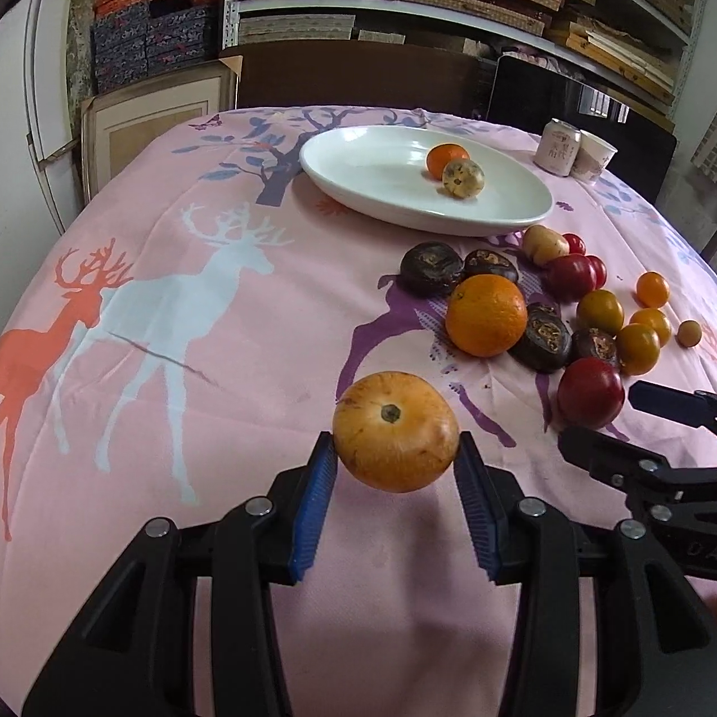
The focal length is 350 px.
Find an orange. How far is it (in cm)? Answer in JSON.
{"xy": [488, 309], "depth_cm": 17.1}
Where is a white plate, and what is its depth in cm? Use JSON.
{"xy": [372, 169], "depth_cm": 33.1}
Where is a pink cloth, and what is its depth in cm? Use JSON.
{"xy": [256, 296], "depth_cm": 20.0}
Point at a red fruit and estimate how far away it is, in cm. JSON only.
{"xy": [591, 390], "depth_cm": 15.9}
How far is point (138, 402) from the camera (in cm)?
14.2
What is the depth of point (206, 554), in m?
0.062
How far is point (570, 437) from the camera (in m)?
0.138
